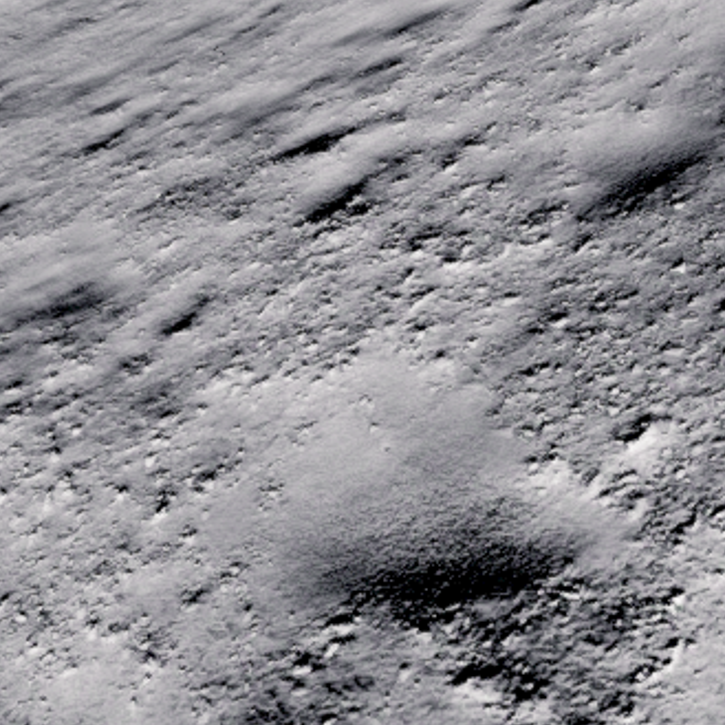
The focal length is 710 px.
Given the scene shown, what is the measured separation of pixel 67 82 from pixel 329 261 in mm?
7691

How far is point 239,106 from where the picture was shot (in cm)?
716

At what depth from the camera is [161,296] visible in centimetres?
521

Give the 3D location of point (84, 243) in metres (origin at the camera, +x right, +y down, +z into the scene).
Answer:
(-2.37, -1.05, 6.35)

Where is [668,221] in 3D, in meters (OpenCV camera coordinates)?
(1.62, -0.74, 3.53)

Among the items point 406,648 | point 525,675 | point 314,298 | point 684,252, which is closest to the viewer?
point 525,675

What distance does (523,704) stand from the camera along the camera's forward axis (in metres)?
2.38

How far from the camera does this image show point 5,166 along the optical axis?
8.70 meters

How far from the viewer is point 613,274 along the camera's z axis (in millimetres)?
3459

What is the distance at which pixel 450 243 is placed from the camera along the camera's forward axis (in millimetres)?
4232

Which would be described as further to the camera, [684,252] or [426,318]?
[426,318]

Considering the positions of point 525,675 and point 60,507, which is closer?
point 525,675

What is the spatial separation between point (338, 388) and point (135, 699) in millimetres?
1657

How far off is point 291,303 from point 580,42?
3.08m

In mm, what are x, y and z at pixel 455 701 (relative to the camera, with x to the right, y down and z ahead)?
(337, 1182, 2486)

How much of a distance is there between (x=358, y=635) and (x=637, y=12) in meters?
4.92

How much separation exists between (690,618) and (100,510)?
2961mm

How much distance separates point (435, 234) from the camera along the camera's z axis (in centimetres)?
436

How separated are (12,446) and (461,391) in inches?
116

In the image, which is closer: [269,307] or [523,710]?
[523,710]

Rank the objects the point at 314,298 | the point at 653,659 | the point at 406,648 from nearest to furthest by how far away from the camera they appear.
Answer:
the point at 653,659, the point at 406,648, the point at 314,298

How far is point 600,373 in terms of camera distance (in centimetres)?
307

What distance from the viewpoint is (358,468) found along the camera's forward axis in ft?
11.1
